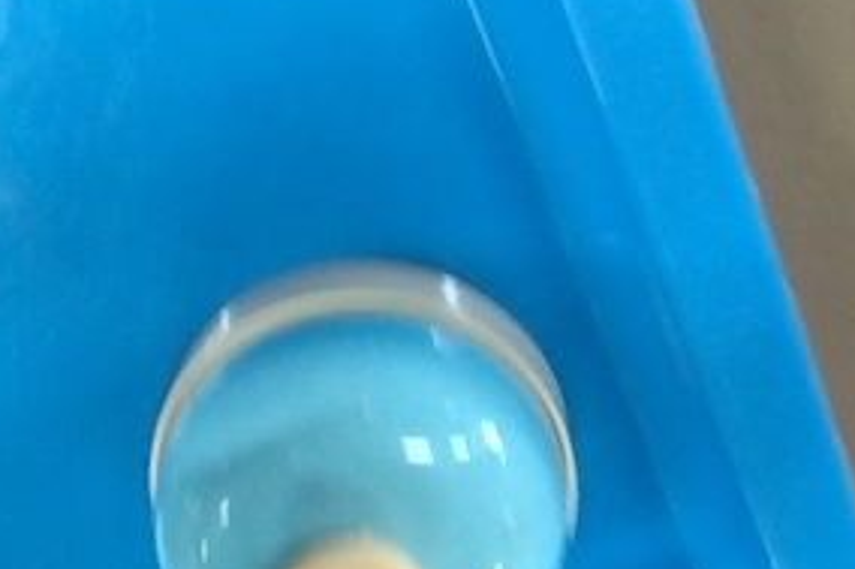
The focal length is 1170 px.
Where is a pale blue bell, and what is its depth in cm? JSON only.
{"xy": [362, 489], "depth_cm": 14.7}
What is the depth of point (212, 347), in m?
0.169
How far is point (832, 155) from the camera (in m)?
0.173
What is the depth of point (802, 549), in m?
0.161
